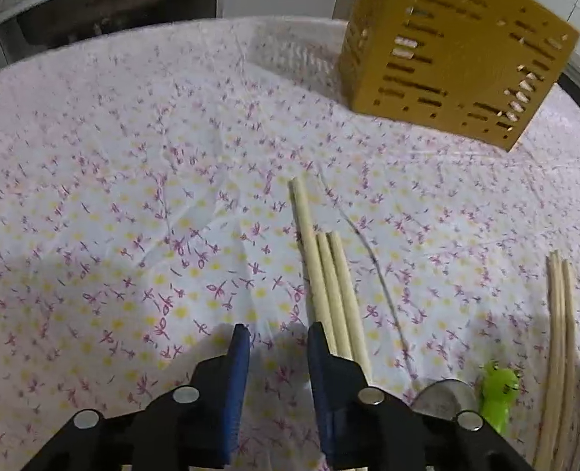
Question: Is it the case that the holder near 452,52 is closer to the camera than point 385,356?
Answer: No

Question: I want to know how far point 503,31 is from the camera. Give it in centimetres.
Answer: Approx. 14.7 centimetres

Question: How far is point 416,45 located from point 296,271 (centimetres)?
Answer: Approx. 15.7 centimetres

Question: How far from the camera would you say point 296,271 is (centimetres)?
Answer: Approx. 14.5 centimetres

